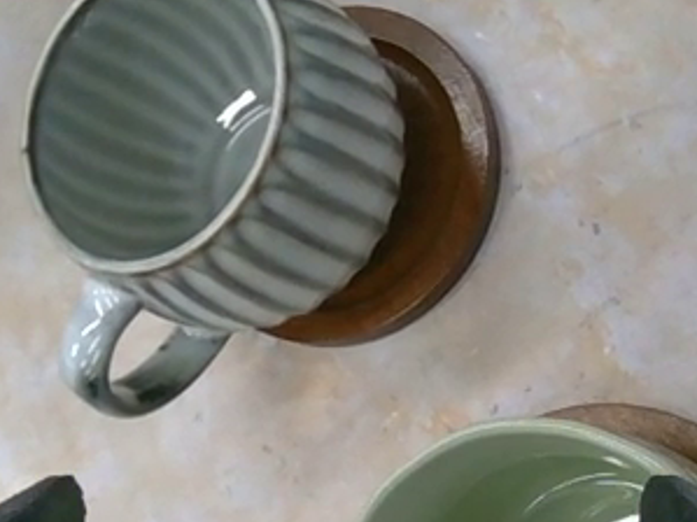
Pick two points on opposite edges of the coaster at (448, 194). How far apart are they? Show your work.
True size ≈ 9.8 cm
Edges: (362, 342), (439, 37)
Size in pixels = √((439 - 362)² + (342 - 37)²) = 315 px
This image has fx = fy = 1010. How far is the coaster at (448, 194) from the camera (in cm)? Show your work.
Distance from the camera = focal length · true size / size in pixels = 1010 · 9.8 / 315 = 31.4 cm
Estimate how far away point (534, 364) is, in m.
0.30
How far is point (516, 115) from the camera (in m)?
0.31
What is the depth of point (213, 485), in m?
0.34
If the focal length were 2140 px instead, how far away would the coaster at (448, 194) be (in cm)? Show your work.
Distance from the camera = focal length · true size / size in pixels = 2140 · 9.8 / 315 = 66.6 cm
